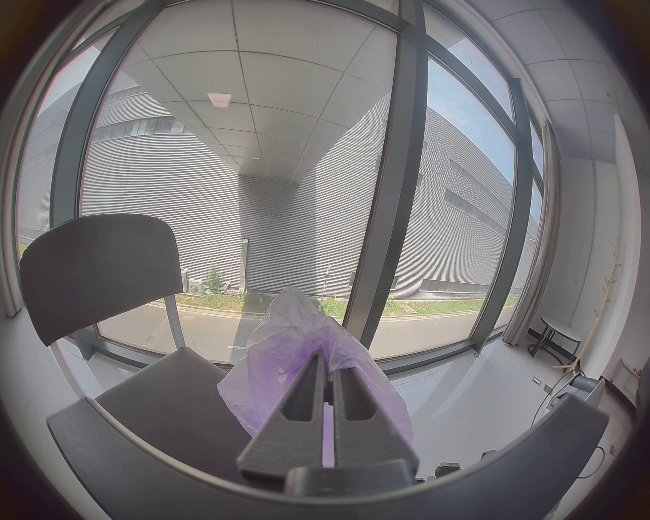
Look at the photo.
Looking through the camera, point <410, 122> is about 49.7 centimetres away.
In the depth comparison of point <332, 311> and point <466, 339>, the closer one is point <332, 311>.
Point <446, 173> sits 71.0 centimetres from the camera.
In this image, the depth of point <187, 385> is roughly 29.4 centimetres.
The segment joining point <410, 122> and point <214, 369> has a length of 101.0 centimetres.
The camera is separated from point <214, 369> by 37.5 centimetres.
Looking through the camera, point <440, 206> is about 76.0 centimetres away.
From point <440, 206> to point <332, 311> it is 74.2 centimetres.
